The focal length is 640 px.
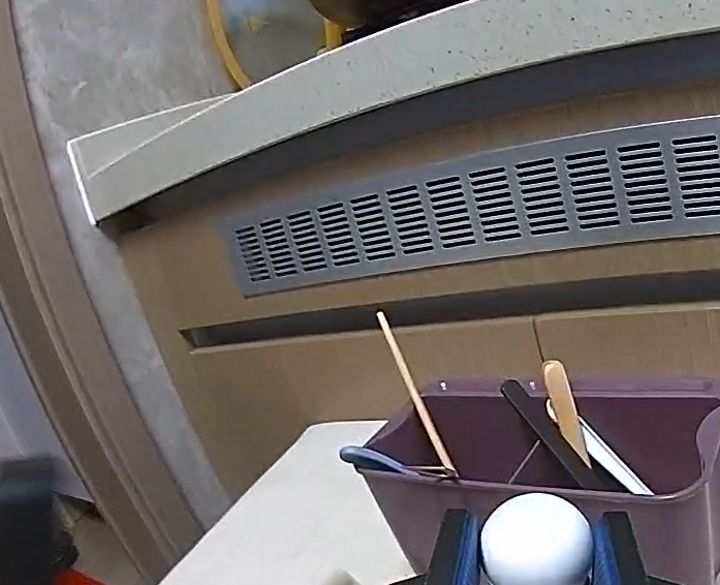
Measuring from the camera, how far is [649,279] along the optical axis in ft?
1.372

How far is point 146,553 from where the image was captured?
78.9 centimetres

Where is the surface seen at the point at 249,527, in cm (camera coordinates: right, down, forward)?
(-10.2, 19.3, 51.3)

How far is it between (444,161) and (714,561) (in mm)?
334

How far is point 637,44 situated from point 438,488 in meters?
0.294

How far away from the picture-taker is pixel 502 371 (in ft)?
1.681

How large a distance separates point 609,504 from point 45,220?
0.664 m

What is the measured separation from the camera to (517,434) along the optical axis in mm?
351

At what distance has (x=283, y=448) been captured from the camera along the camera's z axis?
72.1cm

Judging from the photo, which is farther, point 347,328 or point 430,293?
point 347,328

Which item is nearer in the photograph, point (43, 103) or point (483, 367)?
point (483, 367)

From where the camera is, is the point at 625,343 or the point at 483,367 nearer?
the point at 625,343

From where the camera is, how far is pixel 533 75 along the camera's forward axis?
408mm

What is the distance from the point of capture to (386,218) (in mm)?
519

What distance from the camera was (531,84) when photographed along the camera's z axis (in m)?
0.411

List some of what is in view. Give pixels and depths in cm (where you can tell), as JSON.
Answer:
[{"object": "white-knobbed spoon", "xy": [537, 547], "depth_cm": 10.6}, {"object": "bin", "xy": [644, 503]}]

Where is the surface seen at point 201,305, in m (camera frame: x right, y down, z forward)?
(-0.179, 0.011, 0.704)

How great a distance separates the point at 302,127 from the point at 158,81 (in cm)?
42.3
